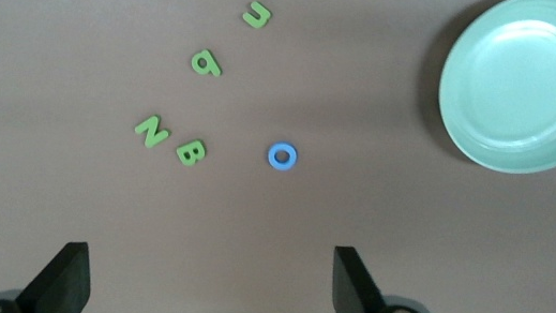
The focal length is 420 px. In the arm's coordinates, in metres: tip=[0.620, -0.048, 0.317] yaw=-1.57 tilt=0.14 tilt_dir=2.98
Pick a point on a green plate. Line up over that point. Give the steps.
Green plate: at (509, 75)
Where the gripper would land: (235, 101)
Gap right in the picture ≈ 0.306 m
Gap up in the picture ≈ 0.026 m
Picture right, in the arm's axes = (cos(yaw), sin(yaw)) = (cos(-1.57), sin(-1.57)) = (0.001, -1.000)
Picture up, in the arm's axes = (-sin(yaw), cos(yaw)) = (1.000, 0.001)
Move = gap right * picture right + gap up * picture up = 0.306 * (0.001, -1.000) + 0.026 * (1.000, 0.001) = (0.026, -0.306) m
Target = tip + move = (0.620, -0.048) + (0.026, -0.306) = (0.646, -0.354) m
Length of the move = sqrt(0.026^2 + (-0.306)^2) = 0.307 m
Already lined up (within 0.02 m)? 0.307 >= 0.02, so no
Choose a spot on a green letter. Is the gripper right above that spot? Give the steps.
Green letter: at (150, 125)
Where the gripper would land: (235, 101)
Gap right in the picture ≈ -0.099 m
Gap up in the picture ≈ -0.027 m
Picture right, in the arm's axes = (cos(yaw), sin(yaw)) = (cos(-1.57), sin(-1.57)) = (0.001, -1.000)
Picture up, in the arm's axes = (-sin(yaw), cos(yaw)) = (1.000, 0.001)
Move = gap right * picture right + gap up * picture up = -0.099 * (0.001, -1.000) + (-0.027) * (1.000, 0.001) = (-0.027, 0.099) m
Target = tip + move = (0.620, -0.048) + (-0.027, 0.099) = (0.593, 0.051) m
Length of the move = sqrt((-0.027)^2 + 0.099^2) = 0.103 m
Lined up (within 0.02 m)? 0.103 >= 0.02, so no
